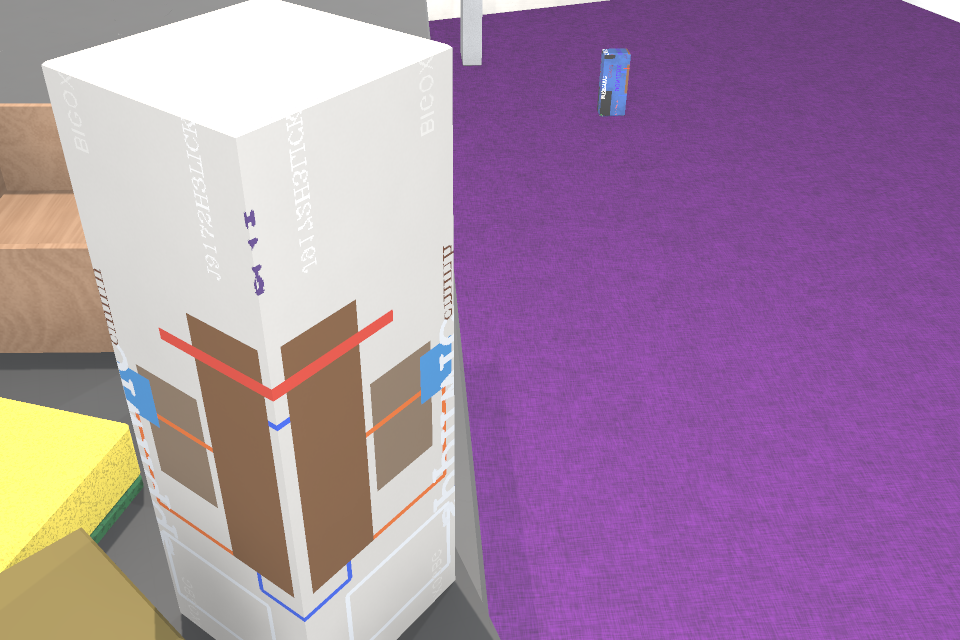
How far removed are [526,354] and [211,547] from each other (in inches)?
67.64

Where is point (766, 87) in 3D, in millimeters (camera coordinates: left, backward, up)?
(-977, -3275, 793)

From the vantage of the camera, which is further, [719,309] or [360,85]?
[719,309]

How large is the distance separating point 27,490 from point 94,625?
95 mm

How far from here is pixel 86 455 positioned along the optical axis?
349 mm

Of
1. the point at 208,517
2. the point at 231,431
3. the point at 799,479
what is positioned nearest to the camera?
the point at 231,431

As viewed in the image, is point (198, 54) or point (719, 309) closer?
point (198, 54)

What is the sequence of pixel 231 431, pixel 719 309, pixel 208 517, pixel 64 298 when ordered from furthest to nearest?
pixel 719 309, pixel 64 298, pixel 208 517, pixel 231 431

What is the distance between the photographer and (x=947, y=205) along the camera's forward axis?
2.57 m

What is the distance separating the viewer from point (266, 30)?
0.792 feet

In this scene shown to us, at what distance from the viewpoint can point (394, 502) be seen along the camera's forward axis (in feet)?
0.95

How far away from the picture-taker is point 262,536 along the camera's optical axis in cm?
26.4

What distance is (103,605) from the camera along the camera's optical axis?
0.868 feet

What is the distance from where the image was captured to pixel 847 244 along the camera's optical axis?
2393 mm

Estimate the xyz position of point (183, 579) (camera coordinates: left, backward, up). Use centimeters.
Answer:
(9.7, -31.6, -8.5)

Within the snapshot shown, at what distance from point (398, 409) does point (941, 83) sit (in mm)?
3557

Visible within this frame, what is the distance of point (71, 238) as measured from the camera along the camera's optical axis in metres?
0.54

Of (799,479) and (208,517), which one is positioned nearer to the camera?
(208,517)

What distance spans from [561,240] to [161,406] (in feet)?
7.08

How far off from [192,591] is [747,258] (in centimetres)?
216.1

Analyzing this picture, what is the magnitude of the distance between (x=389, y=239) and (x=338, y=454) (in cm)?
6.0

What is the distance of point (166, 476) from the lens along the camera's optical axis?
286 mm

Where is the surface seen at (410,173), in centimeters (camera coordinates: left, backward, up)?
(1.7, -23.9, 3.6)
